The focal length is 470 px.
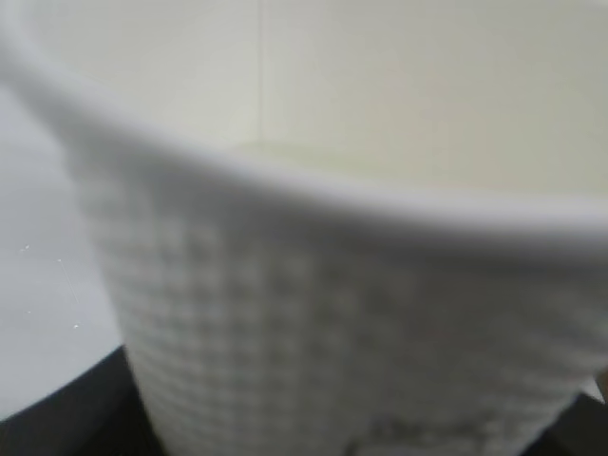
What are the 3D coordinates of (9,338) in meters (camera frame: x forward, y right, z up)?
(0.210, -0.132, -0.056)

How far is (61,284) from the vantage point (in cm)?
24.3

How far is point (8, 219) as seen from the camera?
273 millimetres

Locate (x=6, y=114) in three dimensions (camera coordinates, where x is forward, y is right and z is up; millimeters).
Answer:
(375, -237, 78)

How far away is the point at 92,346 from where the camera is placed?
8.54 inches

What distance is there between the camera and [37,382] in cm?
19.7

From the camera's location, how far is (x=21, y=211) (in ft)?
0.929

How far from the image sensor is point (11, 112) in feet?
1.250

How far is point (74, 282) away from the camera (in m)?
0.246

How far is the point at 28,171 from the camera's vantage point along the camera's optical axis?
1.047 feet

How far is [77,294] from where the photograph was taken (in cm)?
23.9
